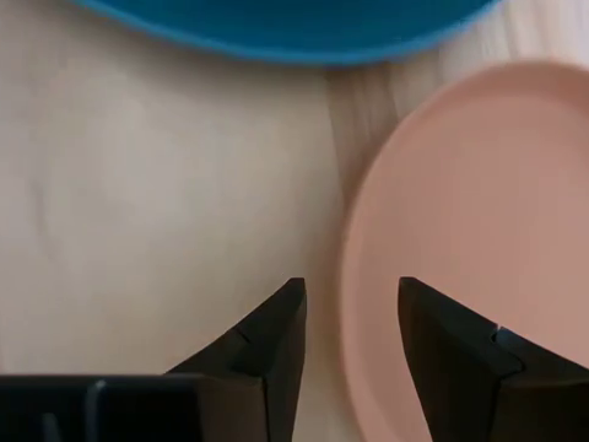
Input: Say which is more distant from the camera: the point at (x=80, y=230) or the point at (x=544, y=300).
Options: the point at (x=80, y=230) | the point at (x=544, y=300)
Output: the point at (x=544, y=300)
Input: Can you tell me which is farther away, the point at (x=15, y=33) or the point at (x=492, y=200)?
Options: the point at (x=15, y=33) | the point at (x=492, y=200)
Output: the point at (x=492, y=200)
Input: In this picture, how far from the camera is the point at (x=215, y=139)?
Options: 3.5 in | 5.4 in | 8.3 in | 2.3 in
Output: 5.4 in
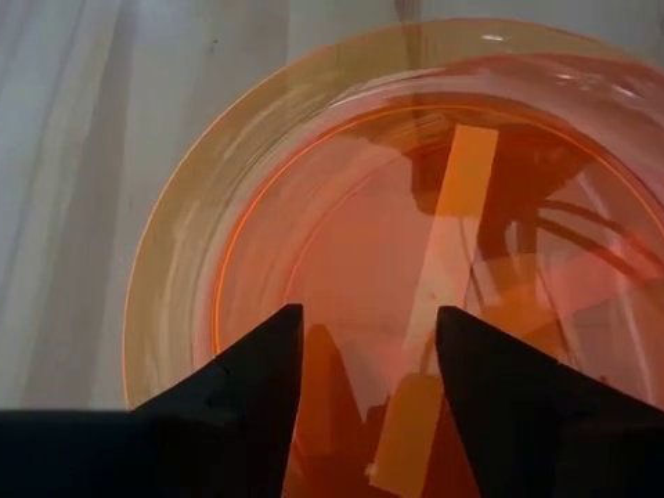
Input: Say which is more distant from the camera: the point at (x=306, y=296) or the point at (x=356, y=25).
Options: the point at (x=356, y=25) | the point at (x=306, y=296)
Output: the point at (x=356, y=25)
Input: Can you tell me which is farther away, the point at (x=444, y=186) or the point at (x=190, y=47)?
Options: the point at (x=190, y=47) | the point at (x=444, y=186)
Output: the point at (x=190, y=47)
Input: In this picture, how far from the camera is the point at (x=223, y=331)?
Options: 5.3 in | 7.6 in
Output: 5.3 in
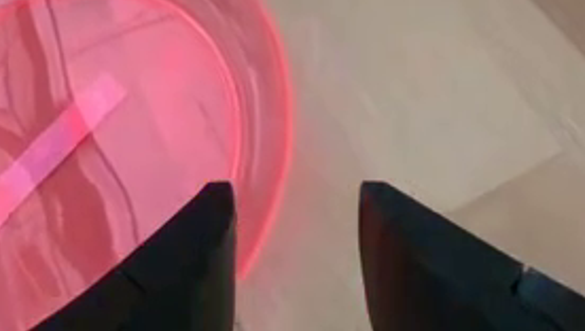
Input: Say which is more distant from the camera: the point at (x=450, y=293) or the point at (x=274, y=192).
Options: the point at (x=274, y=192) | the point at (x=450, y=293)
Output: the point at (x=274, y=192)
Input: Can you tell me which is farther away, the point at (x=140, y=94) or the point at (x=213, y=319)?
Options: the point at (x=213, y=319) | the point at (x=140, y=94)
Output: the point at (x=140, y=94)
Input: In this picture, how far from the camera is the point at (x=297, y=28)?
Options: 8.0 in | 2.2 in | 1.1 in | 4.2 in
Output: 8.0 in
